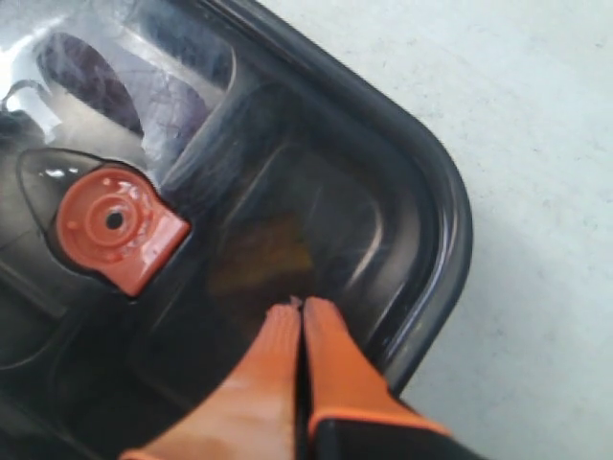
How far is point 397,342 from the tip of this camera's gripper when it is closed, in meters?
0.028

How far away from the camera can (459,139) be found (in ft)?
0.674

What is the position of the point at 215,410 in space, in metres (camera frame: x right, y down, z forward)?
(-0.013, 0.030, 0.071)

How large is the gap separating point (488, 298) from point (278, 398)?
149 mm

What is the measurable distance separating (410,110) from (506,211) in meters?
0.059

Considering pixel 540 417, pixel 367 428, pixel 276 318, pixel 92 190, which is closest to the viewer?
pixel 367 428

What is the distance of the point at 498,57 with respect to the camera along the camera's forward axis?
208 mm

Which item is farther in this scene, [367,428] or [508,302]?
[508,302]

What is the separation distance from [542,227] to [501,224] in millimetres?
17

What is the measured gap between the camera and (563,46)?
0.209 m

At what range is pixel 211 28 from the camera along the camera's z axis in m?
0.165

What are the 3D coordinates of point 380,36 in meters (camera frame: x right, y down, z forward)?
(0.033, -0.077, 0.210)

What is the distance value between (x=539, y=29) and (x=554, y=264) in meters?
0.103

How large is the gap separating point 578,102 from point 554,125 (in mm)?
15

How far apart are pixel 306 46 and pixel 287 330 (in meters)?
0.087

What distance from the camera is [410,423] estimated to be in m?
0.068

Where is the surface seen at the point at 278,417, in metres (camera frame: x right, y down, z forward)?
(-0.004, 0.030, 0.069)

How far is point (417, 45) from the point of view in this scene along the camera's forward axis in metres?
0.209

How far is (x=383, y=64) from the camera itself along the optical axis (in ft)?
0.684

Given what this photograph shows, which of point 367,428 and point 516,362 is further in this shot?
point 516,362

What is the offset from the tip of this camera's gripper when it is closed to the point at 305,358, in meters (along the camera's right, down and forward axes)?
(0.001, 0.000, -0.019)

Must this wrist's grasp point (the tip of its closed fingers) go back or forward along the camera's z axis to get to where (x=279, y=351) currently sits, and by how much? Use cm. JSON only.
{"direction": "back", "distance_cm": 3.0}

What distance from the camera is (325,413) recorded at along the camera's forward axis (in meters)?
0.071

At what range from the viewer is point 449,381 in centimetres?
19.7

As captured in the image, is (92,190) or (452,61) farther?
(452,61)

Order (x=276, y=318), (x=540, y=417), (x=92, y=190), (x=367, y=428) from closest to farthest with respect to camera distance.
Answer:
(x=367, y=428)
(x=276, y=318)
(x=92, y=190)
(x=540, y=417)

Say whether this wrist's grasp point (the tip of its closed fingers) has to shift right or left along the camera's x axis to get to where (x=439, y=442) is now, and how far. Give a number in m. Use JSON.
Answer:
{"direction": "right", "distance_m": 0.018}
